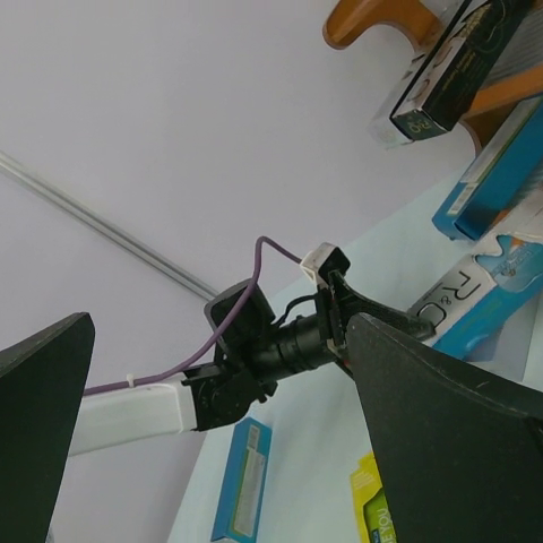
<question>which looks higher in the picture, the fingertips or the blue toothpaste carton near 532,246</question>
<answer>the blue toothpaste carton near 532,246</answer>
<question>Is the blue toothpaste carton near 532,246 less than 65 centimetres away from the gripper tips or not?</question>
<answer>yes</answer>
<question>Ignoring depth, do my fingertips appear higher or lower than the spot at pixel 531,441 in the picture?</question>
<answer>higher</answer>
